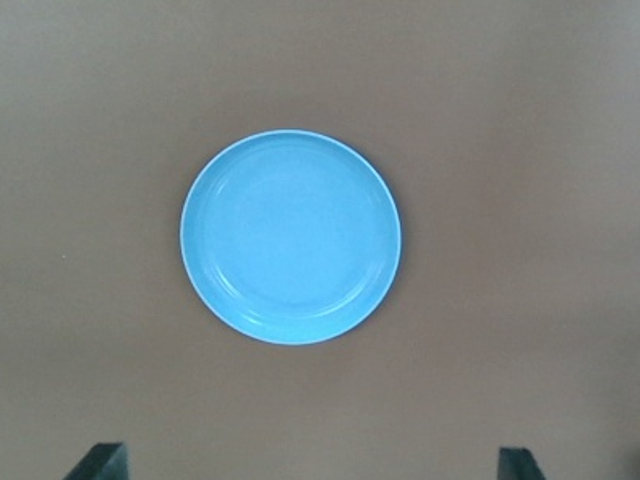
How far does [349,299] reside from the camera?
0.59 m

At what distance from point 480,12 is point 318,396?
393mm

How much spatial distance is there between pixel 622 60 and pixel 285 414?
46.1cm

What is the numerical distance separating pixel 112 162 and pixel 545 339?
0.44 m

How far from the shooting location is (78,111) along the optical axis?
1.914 ft

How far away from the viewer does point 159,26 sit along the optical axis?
0.56 m

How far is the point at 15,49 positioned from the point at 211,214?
8.98 inches

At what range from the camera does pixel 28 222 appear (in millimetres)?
611

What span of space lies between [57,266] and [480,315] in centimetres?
41.0

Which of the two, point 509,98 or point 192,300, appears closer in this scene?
point 509,98

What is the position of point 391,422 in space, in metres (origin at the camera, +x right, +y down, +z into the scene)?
(0.072, 0.184, 0.629)

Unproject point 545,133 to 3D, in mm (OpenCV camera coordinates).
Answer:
(204, -96, 553)

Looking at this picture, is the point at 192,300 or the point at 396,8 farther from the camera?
the point at 192,300

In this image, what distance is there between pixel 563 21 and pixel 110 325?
508mm

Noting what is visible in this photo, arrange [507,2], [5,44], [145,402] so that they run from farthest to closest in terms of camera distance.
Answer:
1. [145,402]
2. [5,44]
3. [507,2]

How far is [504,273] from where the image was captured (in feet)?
1.92

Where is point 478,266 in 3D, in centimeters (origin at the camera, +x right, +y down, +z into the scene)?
(15.1, 2.5, 58.6)

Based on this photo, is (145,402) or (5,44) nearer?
(5,44)

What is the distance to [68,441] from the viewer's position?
2.171 feet

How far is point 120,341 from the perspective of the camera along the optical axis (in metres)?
0.63

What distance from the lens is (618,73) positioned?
0.54m

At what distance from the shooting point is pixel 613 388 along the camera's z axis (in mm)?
603

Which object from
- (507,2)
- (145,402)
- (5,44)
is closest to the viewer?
(507,2)
